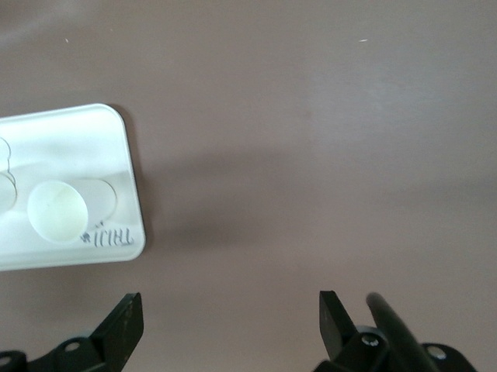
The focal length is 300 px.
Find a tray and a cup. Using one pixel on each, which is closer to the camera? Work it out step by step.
Tray: at (78, 132), depth ≈ 41.5 cm
Cup: at (55, 210), depth ≈ 36.5 cm
Depths: 36.5 < 41.5
Closer: cup
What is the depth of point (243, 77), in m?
0.38
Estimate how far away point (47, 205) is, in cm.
36.3
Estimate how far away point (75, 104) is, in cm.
41.1
